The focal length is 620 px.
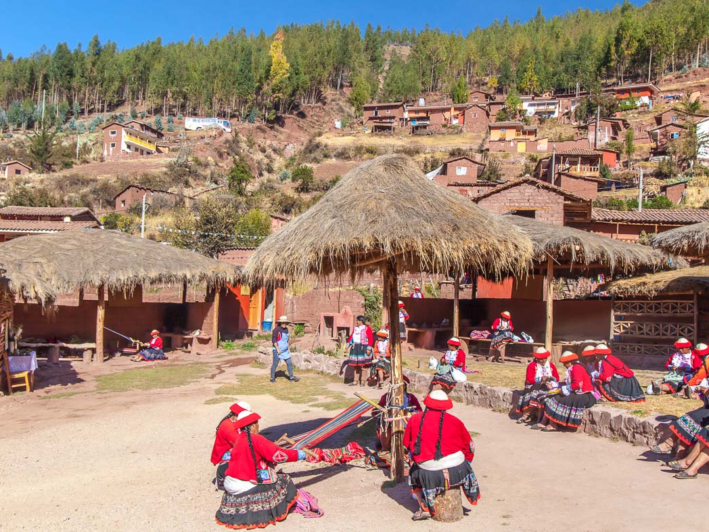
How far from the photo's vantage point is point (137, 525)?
5.09 metres

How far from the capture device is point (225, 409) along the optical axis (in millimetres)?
10234

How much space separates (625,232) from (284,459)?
2644 centimetres

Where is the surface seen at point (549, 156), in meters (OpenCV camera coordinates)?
(17.05, -9.56, 54.62)

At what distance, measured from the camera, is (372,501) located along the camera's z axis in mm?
5792

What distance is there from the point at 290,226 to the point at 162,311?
15.0m

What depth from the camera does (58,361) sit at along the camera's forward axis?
641 inches

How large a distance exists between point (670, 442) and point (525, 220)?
10214 millimetres

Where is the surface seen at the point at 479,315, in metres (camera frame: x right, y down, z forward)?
(3.98, 1.58, 19.79)

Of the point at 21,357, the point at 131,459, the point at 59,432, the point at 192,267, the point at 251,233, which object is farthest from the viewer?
the point at 251,233

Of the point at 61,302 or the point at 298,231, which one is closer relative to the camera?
the point at 298,231

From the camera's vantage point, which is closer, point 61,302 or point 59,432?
point 59,432

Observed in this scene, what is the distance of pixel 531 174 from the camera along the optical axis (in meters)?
54.1

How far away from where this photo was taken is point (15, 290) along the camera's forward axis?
12331 millimetres

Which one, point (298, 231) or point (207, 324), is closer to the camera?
point (298, 231)

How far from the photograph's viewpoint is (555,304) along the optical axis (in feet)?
55.5

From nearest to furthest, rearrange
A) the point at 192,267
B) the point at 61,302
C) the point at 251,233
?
1. the point at 192,267
2. the point at 61,302
3. the point at 251,233

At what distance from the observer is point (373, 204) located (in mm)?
6414

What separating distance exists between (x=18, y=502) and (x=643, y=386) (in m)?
9.55

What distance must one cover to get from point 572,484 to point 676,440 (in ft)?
5.27

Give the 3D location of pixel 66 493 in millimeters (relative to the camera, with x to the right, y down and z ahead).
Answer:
(-2798, 2213, 5941)

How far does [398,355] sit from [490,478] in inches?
62.6

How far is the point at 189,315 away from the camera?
68.6 feet
